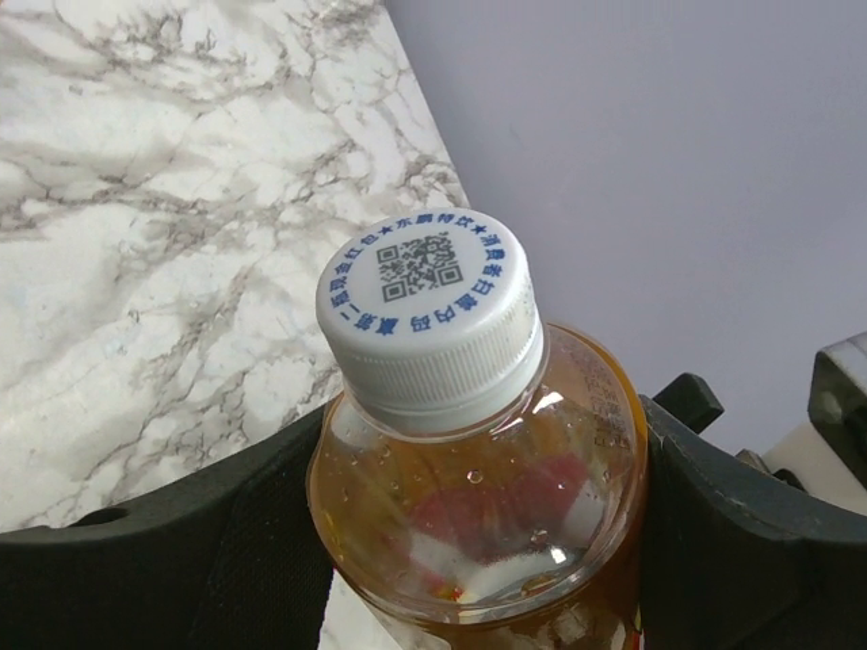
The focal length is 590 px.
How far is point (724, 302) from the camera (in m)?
0.711
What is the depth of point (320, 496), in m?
0.106
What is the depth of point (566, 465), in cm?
9.7
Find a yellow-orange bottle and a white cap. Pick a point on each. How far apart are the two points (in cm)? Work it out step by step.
Yellow-orange bottle: at (476, 477), depth ≈ 9.3 cm
White cap: at (424, 294), depth ≈ 8.1 cm
Difference across the image ≈ 2.9 cm
Depth difference = 9.3 - 8.1 = 1.2 cm
Straight-line distance = √(difference across the image² + depth difference²) = √(2.9² + 1.2²) = 3.1 cm
